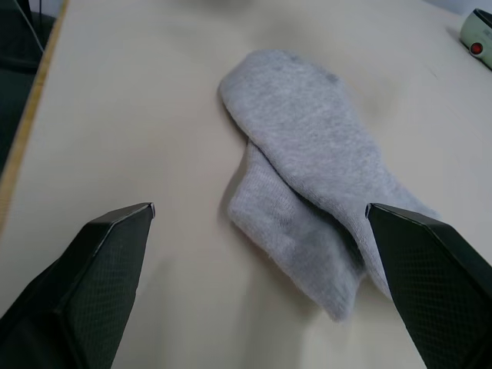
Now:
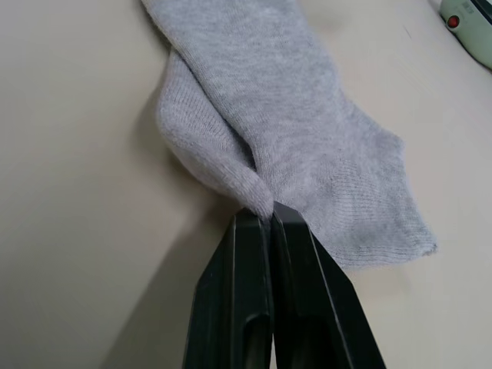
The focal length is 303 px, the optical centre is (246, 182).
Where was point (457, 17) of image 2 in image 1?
[479, 44]
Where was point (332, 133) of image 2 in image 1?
[388, 194]
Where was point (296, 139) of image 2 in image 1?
[360, 206]
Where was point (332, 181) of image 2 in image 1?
hidden
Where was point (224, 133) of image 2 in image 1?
[305, 211]
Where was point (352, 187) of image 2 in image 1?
hidden
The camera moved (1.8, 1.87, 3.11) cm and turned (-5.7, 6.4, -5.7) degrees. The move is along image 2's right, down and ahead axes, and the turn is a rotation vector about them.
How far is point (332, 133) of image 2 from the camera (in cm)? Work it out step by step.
In image 1: (388, 194)
Lens distortion: small
Without the rotation = (388, 194) rotated by (5.7, -6.4, 5.7) degrees = (348, 176)
Shift in y = 176 − 133 = 43 px
Pixels from centre = 176 − 182 = -6 px
Depth = (focal length × move down − pixels from centre × move ahead) / shift = (303 × 1.87 − (-6) × 3.11) / 43 = (566.61 − (-18.66)) / 43 = 585.27 / 43 = 13.6 cm
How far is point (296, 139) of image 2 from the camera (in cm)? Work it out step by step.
In image 1: (360, 206)
Lens distortion: small
Without the rotation = (360, 206) rotated by (5.7, -6.4, 5.7) degrees = (321, 185)
Shift in y = 185 − 139 = 46 px
Pixels from centre = 185 − 182 = 3 px
Depth = (focal length × move down − pixels from centre × move ahead) / shift = (303 × 1.87 − 3 × 3.11) / 46 = (566.61 − 9.33) / 46 = 557.28 / 46 = 12.1 cm
